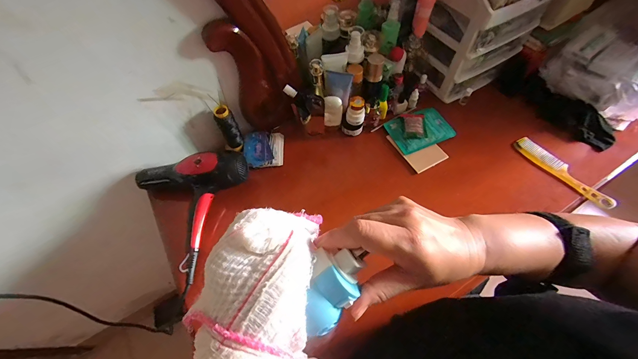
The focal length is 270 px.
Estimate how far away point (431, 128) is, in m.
0.65
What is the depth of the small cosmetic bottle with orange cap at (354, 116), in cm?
63.5
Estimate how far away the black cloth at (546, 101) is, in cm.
65.9
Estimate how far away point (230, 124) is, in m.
0.59
